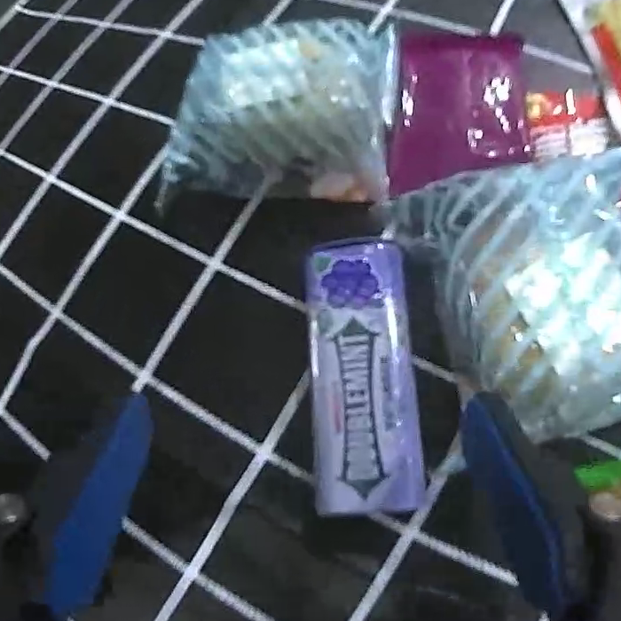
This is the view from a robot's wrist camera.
Wider than 66 millimeters? I mean the purple gum can.
Options: No | Yes
No

Guess how far the purple gum can is from the lens.
Options: 276 millimeters | 65 millimeters | 134 millimeters | 32 millimeters
134 millimeters

